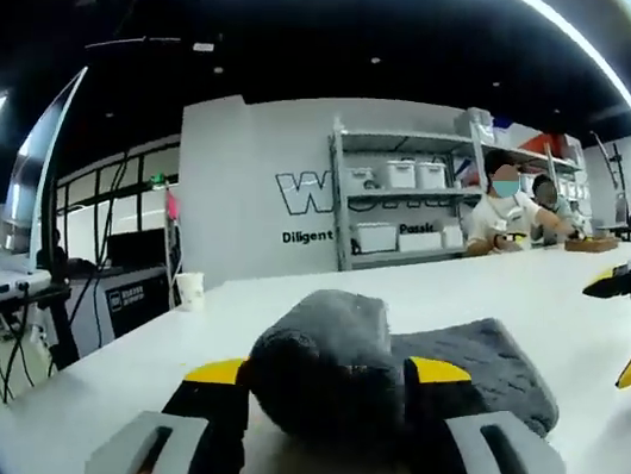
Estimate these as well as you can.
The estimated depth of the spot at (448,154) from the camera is 273.6 centimeters.
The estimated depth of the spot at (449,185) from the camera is 276.0 centimeters.
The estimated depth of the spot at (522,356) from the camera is 14.5 centimeters.
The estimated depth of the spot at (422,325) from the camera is 33.8 centimeters.
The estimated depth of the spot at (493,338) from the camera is 18.5 centimeters.
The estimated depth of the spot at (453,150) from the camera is 257.1 centimeters.
